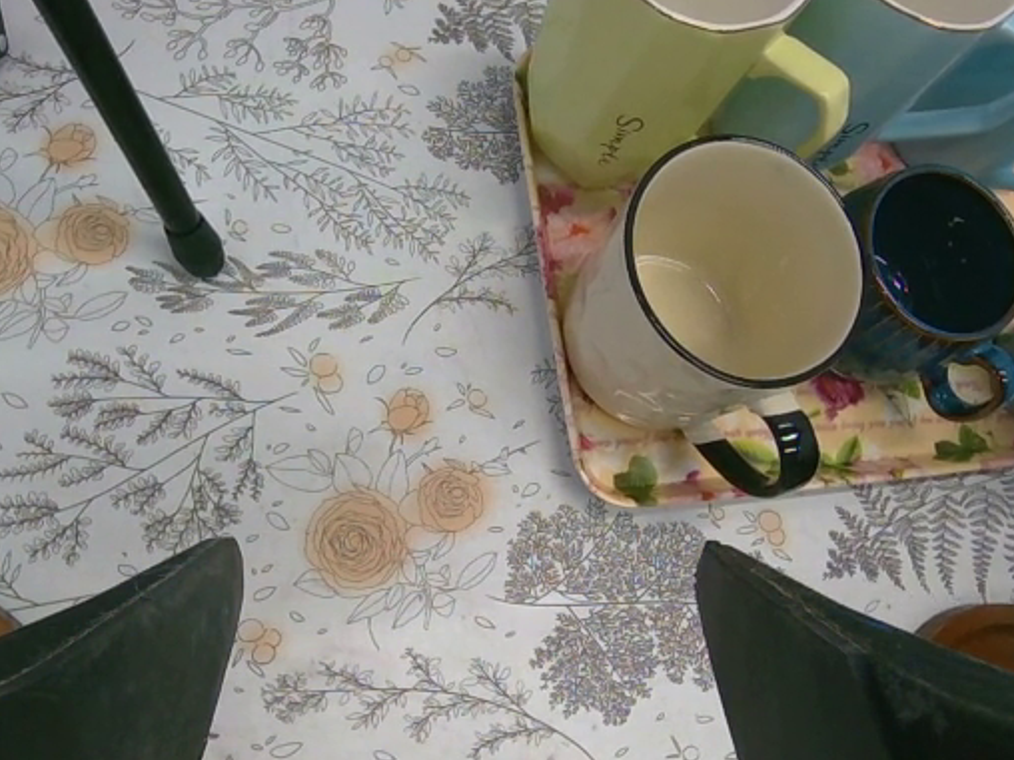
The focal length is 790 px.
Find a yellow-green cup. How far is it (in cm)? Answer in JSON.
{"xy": [637, 60], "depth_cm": 25.8}
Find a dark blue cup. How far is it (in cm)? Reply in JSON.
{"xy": [943, 246], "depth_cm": 32.7}
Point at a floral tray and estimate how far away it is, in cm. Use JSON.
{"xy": [877, 431], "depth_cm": 35.9}
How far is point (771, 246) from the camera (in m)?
0.291
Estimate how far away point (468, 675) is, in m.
0.304
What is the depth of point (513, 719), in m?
0.304
